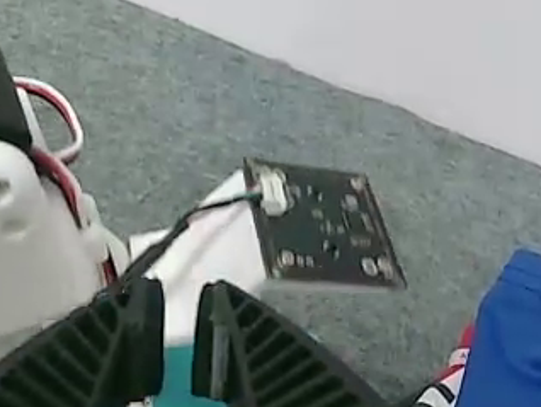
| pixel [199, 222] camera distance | 203 millimetres |
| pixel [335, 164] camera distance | 529 millimetres |
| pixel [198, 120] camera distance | 519 millimetres |
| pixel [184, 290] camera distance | 200 millimetres |
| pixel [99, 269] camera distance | 194 millimetres |
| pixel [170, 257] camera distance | 204 millimetres |
